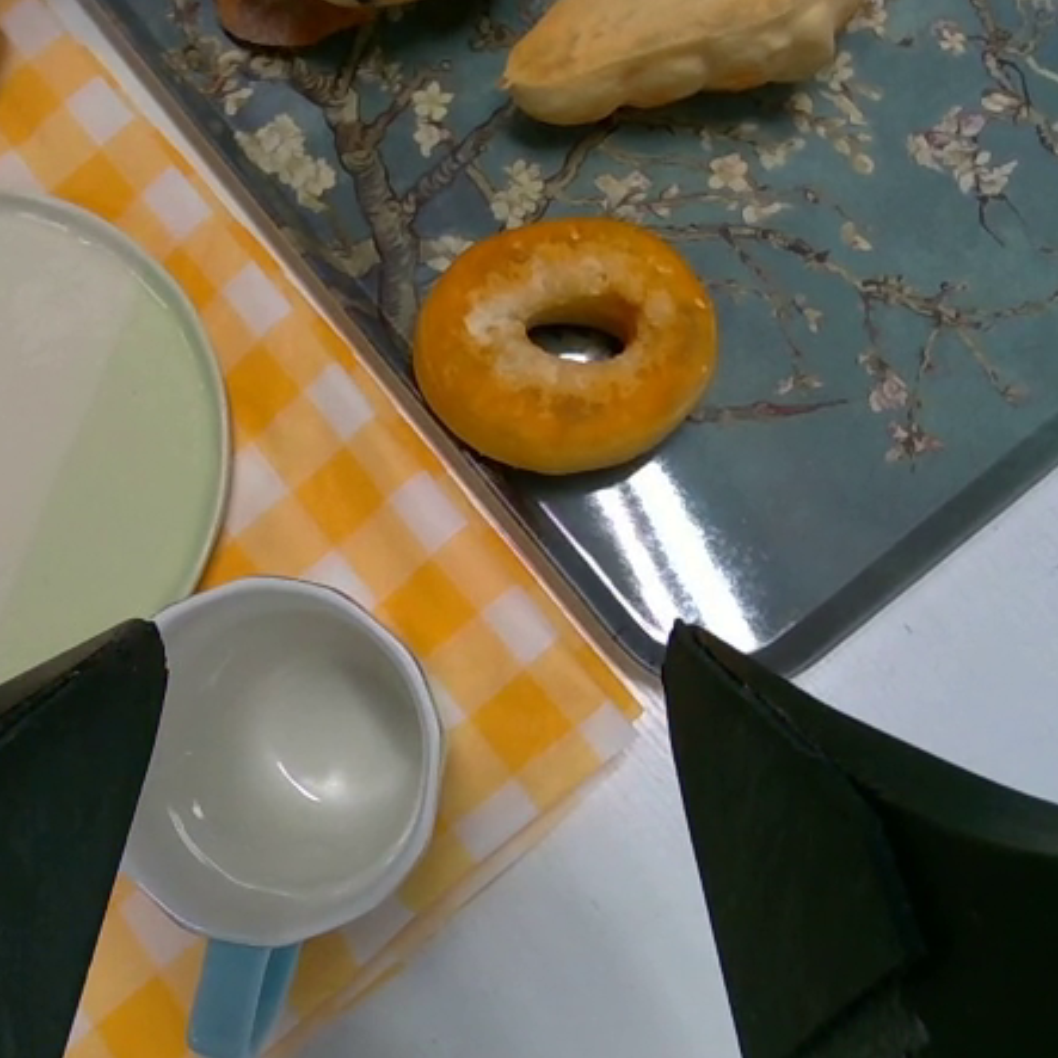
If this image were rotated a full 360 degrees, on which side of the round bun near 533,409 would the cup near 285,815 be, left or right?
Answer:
left
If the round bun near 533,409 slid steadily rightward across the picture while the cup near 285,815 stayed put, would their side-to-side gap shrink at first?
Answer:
no
